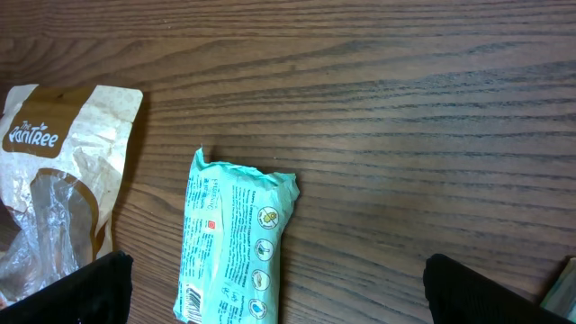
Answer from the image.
Out of the surface at (216, 139) and the surface at (126, 229), which one is the farther away? Tell me briefly.
It would be the surface at (126, 229).

Out of the surface at (551, 271) and the barcode at (192, 301), which one is the farther away? Tell me briefly.
It would be the barcode at (192, 301).

Out of the surface at (518, 179) and the surface at (268, 83), which one is the farther away? Tell me briefly.
It would be the surface at (268, 83).

camera to the packet at (235, 243) distance pls
A rough figure will do. Tell me briefly.
Roughly 18 centimeters from the viewpoint.

What's the depth to the surface at (406, 22)? A rough figure will do. Tell me briefly.
Somewhere near 16 centimeters.

From this vantage point, how far off is the surface at (388, 278)? A rough figure will do. Tell me briefly.
The surface at (388, 278) sits about 17 centimeters away.

dist the surface at (406, 22) to the packet at (235, 243)? A rough figure will do. Tell me briefly.
It's about 16 centimeters.

